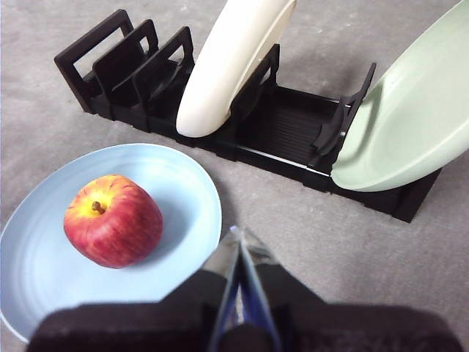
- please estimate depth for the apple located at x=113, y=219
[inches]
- 9.5 in or so.
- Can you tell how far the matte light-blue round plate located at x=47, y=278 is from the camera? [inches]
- It's 11.3 in away.
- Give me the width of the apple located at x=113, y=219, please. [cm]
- Somewhere near 7.4 cm.
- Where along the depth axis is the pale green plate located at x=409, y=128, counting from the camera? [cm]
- Roughly 27.5 cm.
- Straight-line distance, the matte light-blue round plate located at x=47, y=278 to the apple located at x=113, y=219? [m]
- Just about 0.104 m.
